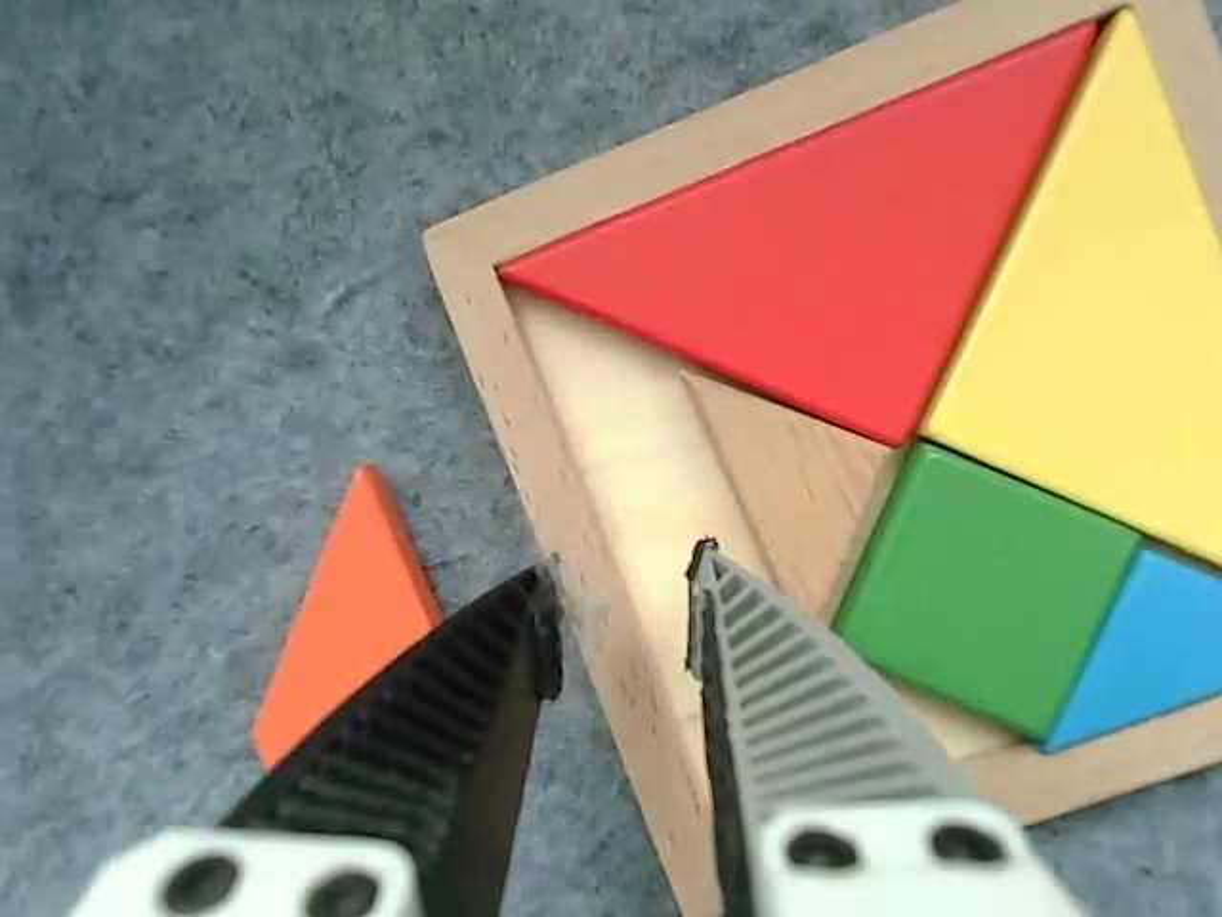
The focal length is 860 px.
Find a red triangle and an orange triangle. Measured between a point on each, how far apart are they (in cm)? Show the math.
Red triangle: at (816, 272), depth ~ 13.1 cm
Orange triangle: at (367, 606), depth ~ 14.0 cm
Gap in the image plane ~ 8.8 cm
Depth gap = 14.0 - 13.1 = 0.9 cm
Distance = sqrt(gap in the image plane**2 + depth gap**2) = sqrt(8.8**2 + 0.9**2) = 8.8 cm
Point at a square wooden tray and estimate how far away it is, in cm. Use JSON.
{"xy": [613, 459], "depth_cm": 14.2}
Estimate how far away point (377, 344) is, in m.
0.146
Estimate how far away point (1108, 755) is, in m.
0.132
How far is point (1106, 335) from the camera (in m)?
0.128
